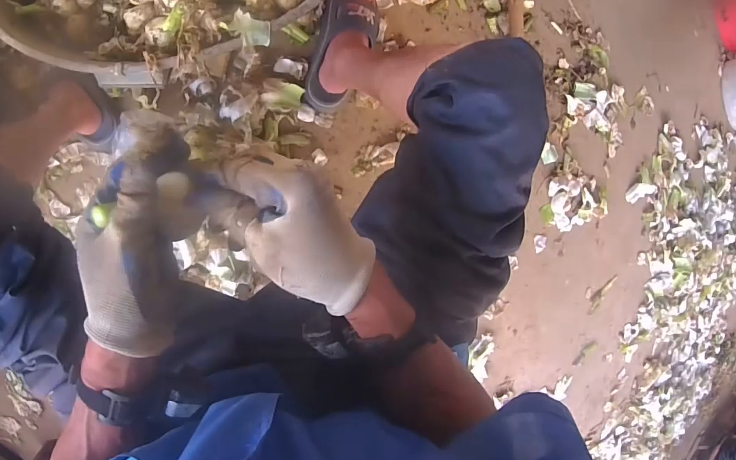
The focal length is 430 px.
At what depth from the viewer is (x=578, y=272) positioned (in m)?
1.038

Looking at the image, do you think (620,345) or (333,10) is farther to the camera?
(620,345)

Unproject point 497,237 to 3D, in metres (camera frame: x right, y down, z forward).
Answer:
(0.125, 0.009, 0.398)

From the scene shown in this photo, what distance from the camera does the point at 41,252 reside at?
0.326 metres

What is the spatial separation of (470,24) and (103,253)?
0.871 metres

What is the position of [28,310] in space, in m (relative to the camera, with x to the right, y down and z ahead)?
(-0.311, 0.088, 0.306)

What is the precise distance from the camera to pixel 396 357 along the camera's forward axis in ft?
1.070

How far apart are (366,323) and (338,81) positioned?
51.9 cm

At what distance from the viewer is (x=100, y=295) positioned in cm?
24.0

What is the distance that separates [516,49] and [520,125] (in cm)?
7.8

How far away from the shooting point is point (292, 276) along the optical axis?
0.279 m

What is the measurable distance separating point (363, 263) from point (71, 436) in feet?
0.920

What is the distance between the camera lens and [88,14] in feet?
1.327

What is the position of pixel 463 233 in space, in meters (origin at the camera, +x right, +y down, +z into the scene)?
(0.089, 0.004, 0.390)

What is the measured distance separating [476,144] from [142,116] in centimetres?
55.0

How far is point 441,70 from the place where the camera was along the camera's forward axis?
0.424 m

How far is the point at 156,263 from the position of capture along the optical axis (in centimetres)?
26.4

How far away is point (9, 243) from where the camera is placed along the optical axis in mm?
299

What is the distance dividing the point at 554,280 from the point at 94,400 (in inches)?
40.08
